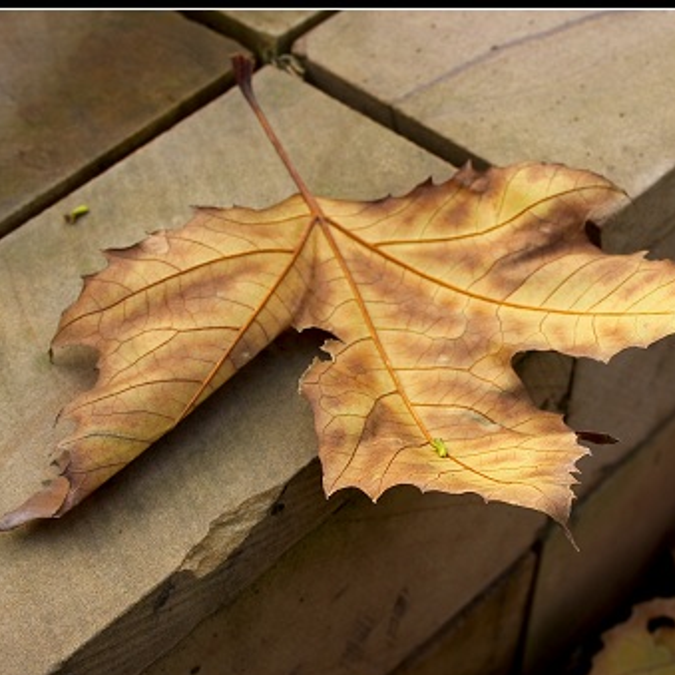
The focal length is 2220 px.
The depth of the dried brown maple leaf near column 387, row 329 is 587 mm.
